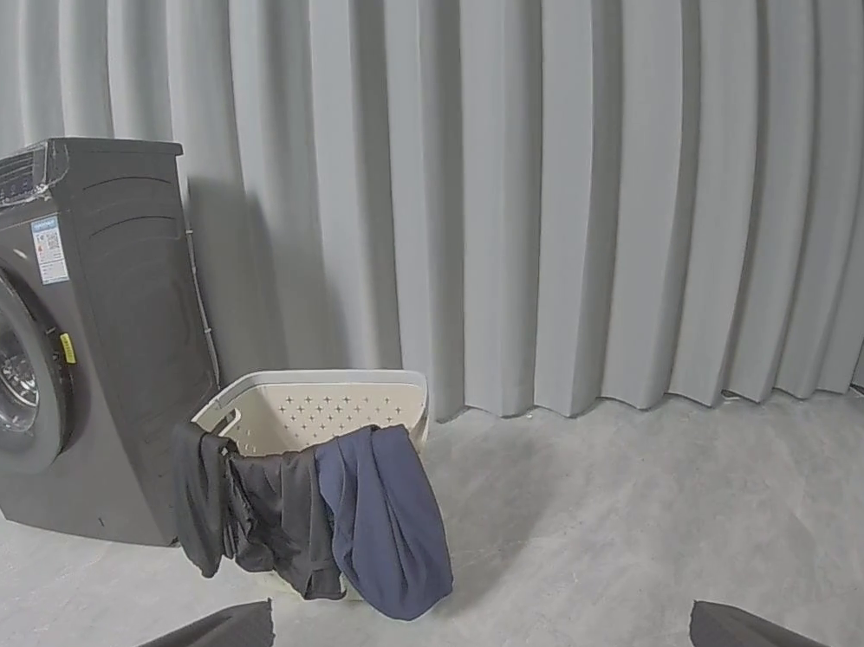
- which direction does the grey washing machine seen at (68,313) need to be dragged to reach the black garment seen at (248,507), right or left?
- Right
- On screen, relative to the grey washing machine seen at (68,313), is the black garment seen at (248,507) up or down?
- Down
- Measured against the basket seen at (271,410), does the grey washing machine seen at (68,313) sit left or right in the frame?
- Left
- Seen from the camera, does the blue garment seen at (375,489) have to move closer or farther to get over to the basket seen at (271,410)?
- Farther
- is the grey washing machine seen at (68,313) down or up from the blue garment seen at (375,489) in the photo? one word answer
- Up
